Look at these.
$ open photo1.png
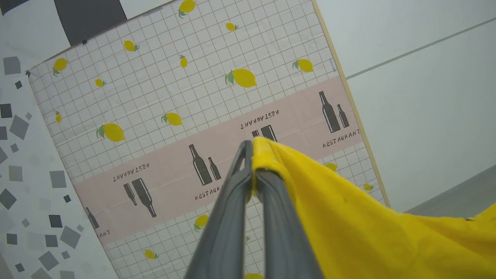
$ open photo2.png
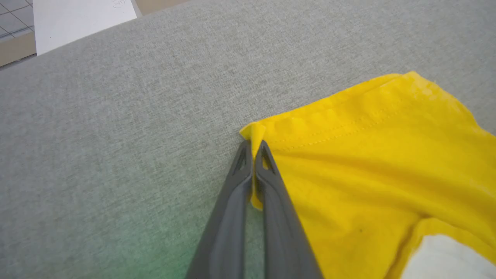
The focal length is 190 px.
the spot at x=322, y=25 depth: 13 cm
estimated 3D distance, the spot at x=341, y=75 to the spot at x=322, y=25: 4 cm
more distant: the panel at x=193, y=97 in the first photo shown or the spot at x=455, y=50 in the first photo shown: The spot at x=455, y=50 in the first photo shown
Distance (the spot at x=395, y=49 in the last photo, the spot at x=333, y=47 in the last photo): 4 cm
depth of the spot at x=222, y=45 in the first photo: 76 cm
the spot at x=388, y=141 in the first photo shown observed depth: 98 cm
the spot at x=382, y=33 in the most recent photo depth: 12 cm
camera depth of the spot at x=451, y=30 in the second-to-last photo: 96 cm
